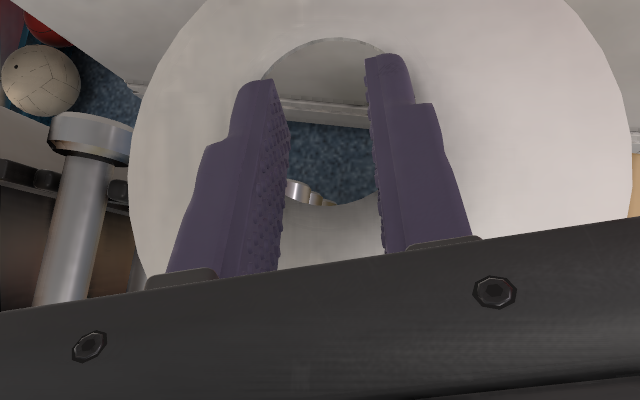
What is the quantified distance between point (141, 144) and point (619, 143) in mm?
173

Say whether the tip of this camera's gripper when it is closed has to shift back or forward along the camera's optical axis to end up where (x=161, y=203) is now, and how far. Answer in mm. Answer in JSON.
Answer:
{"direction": "forward", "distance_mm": 39}

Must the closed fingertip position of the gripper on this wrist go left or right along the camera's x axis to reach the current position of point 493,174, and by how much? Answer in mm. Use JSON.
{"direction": "right", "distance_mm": 47}

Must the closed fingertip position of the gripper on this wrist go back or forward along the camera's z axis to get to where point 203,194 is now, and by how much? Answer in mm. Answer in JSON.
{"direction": "back", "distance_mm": 40}

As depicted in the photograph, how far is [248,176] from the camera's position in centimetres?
11.1

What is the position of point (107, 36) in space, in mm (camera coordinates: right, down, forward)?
(-459, -353, 1135)

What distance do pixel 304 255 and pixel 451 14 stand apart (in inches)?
3.37

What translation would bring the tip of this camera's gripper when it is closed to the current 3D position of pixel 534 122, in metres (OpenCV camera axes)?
(0.062, 0.006, 0.006)

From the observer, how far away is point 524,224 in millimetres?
154

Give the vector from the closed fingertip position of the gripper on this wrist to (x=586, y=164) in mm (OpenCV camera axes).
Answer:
(82, 18, 14)

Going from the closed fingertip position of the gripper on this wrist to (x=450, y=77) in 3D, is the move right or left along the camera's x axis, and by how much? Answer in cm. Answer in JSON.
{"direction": "right", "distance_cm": 3.4}

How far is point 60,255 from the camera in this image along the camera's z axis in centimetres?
28.6

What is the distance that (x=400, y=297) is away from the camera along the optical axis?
0.202 feet

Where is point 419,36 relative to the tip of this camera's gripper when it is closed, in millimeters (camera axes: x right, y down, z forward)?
(27, -17, -2)

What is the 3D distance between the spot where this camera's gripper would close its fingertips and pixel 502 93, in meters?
0.051

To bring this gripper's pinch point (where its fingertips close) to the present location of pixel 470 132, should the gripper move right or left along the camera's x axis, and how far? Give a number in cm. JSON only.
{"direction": "right", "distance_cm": 4.0}

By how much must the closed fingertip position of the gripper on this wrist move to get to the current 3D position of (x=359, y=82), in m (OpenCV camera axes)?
(0.086, -0.232, 1.015)

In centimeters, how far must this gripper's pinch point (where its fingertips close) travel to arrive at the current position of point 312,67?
100.5

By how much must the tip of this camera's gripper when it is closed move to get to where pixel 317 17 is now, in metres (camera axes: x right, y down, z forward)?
(-0.002, -0.025, 0.004)

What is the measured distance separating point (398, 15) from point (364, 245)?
68 mm
